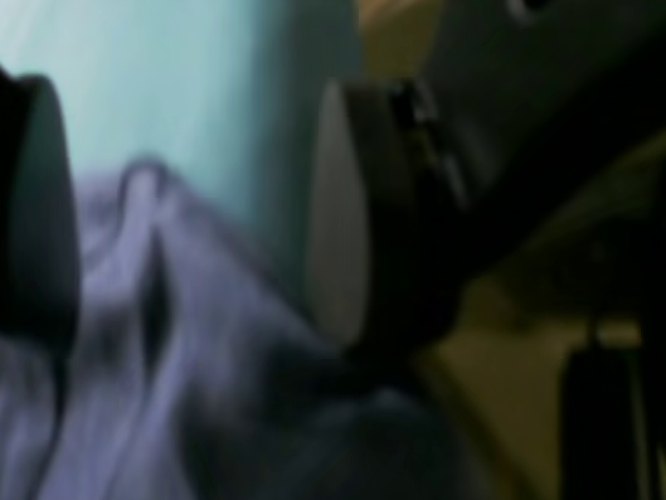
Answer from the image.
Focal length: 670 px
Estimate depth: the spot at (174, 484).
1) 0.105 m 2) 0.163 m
1
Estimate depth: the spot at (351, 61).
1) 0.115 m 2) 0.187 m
2
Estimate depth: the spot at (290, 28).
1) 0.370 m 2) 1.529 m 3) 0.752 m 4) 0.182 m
4
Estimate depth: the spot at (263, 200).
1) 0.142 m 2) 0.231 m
1
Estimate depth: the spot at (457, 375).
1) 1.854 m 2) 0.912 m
2
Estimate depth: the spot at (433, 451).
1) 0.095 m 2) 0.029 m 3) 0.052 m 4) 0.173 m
1
